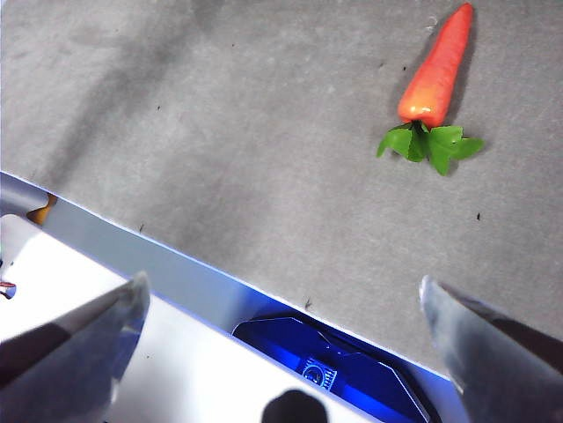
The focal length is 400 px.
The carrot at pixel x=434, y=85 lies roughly 0.278 metres from the fingertips.
